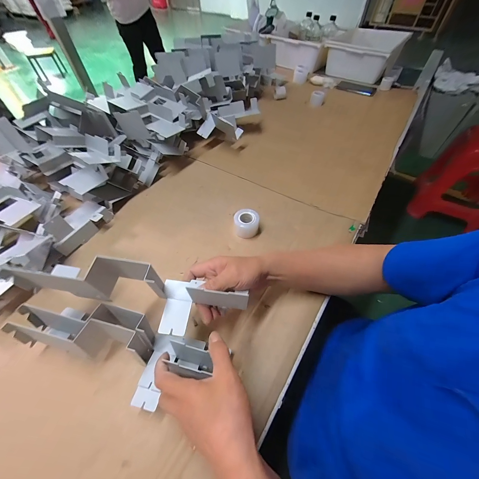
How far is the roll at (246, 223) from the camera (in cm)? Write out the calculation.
Opposite edges: (246, 208), (246, 239)
Real span ≈ 7.0 cm
Span in pixels = 239 − 208 = 31 px
Focal length ≈ 230 px
Depth = focal length × real span ÷ span in pixels = 230 × 7.0 ÷ 31 = 51.9 cm
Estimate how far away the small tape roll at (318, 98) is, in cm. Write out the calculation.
Opposite edges: (317, 90), (317, 106)
Real span ≈ 6.4 cm
Span in pixels = 106 − 90 = 16 px
Depth = focal length × real span ÷ span in pixels = 230 × 6.4 ÷ 16 = 92.0 cm
